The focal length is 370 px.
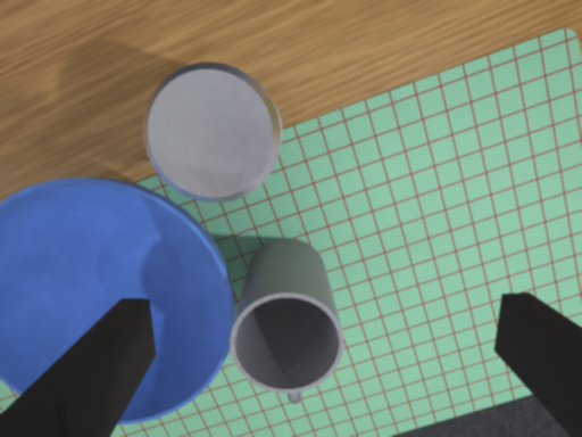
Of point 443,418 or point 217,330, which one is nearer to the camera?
point 217,330

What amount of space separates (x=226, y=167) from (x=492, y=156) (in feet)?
0.76

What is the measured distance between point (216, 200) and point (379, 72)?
177mm

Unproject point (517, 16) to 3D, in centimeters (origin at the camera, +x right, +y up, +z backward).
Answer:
(17.5, 15.5, -28.6)

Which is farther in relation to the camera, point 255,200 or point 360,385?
point 360,385

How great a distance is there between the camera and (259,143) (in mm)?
197

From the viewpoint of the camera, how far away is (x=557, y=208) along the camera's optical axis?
12.72 inches

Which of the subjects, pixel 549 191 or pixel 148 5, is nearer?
pixel 148 5

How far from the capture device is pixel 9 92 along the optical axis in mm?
295

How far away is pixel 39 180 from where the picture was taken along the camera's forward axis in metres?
0.31

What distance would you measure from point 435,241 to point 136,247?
262 millimetres

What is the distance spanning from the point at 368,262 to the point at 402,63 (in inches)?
6.60

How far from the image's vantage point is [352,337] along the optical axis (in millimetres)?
352

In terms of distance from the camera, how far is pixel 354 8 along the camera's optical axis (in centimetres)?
28.3

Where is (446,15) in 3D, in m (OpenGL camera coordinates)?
(0.119, 0.156, -0.285)

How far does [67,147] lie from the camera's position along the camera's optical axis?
306mm

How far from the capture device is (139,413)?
0.930ft

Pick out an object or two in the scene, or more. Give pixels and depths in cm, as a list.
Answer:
- mug (287, 327): 31.1 cm
- can (211, 132): 19.5 cm
- bowl (100, 264): 32.6 cm
